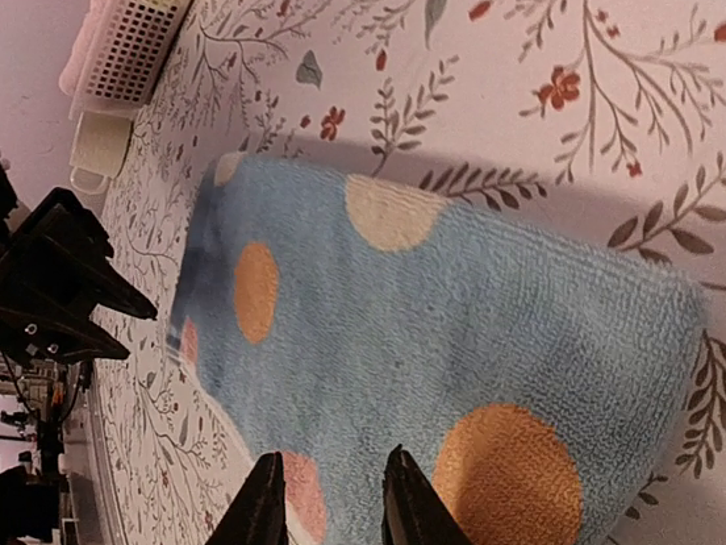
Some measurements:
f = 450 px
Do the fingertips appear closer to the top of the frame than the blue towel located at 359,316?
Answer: No.
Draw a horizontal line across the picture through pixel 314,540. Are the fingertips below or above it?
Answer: Above.
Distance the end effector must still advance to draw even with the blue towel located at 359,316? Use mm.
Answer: 54 millimetres.
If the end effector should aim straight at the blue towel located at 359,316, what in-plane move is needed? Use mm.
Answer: 9 millimetres to the right, 6 millimetres up.
